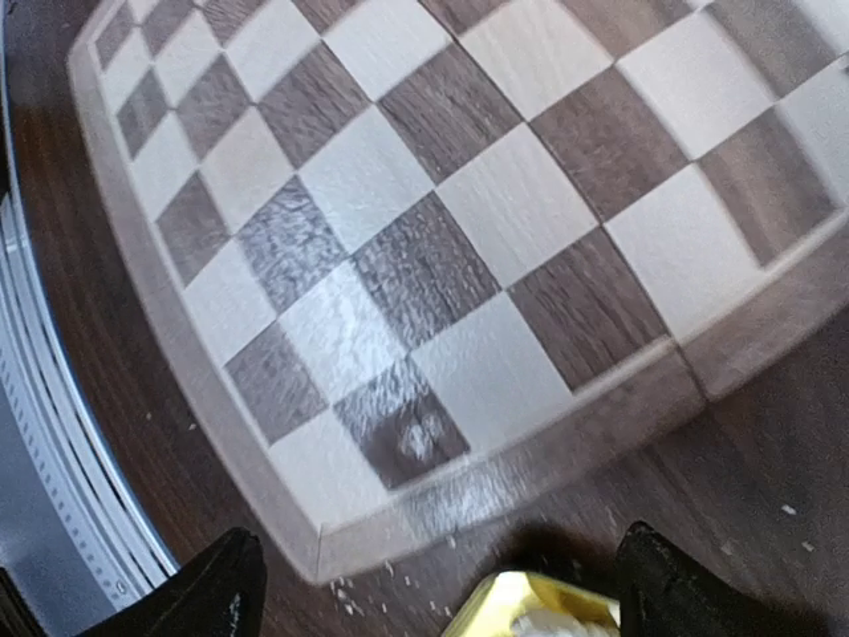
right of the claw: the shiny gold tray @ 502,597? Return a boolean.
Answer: True
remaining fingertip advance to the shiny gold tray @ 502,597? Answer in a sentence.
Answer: Along the tool axis, the shiny gold tray @ 502,597 sits beyond the tool tip by 1.0 centimetres.
